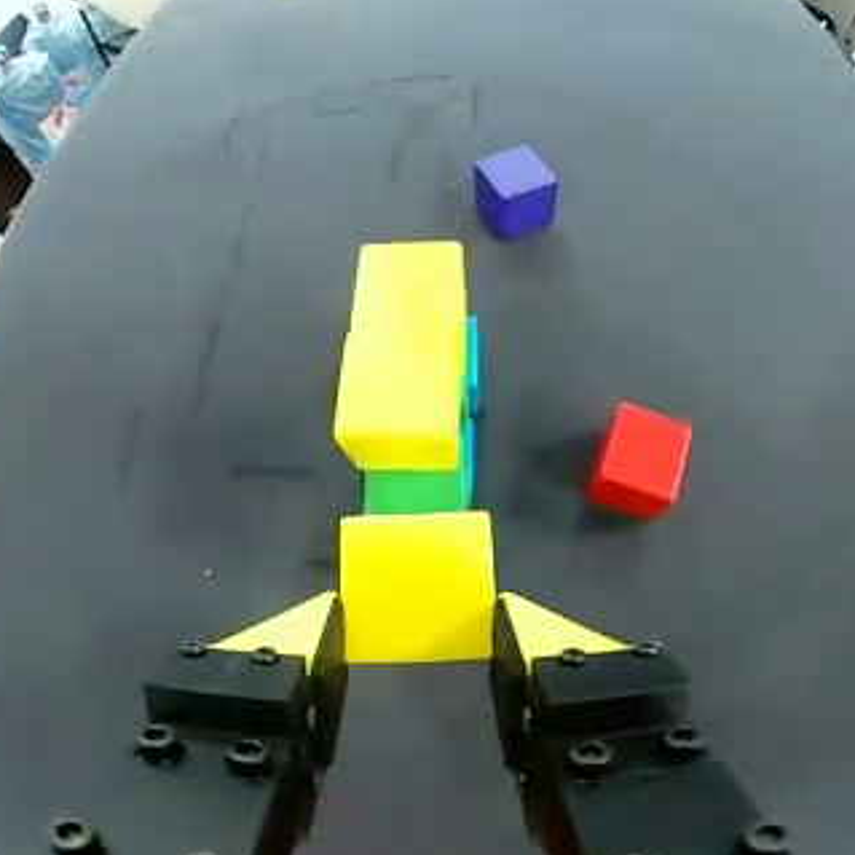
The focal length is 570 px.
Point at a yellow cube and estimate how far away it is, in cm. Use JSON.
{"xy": [416, 585], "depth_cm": 10.3}
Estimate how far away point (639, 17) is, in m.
0.360
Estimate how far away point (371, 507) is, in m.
0.165
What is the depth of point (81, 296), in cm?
29.7
